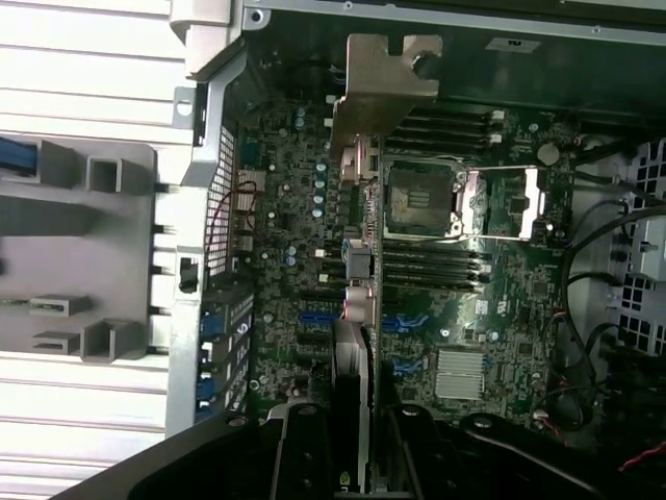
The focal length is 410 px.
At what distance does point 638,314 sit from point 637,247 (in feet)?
0.326

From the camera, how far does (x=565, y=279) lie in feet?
1.228

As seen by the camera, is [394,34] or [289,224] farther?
[289,224]

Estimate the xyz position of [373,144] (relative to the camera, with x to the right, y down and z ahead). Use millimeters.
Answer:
(14, -38, 142)

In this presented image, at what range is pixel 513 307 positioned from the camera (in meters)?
0.381

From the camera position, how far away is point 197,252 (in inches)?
8.97

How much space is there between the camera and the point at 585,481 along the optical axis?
77 millimetres

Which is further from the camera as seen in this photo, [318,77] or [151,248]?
[151,248]

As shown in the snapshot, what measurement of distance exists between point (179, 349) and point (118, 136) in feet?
0.856

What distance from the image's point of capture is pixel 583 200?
384mm

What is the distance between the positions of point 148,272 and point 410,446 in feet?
1.190

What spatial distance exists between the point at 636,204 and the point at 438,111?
8.11 inches

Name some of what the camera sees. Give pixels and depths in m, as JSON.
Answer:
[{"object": "CPU socket", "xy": [423, 197], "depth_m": 0.373}]

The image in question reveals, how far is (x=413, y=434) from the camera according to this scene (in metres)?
0.093

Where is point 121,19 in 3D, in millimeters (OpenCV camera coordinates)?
(-200, -223, 384)

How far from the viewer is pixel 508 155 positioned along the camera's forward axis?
0.373 meters

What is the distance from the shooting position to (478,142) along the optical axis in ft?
1.208

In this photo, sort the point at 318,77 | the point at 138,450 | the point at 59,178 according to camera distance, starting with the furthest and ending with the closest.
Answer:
the point at 138,450
the point at 59,178
the point at 318,77
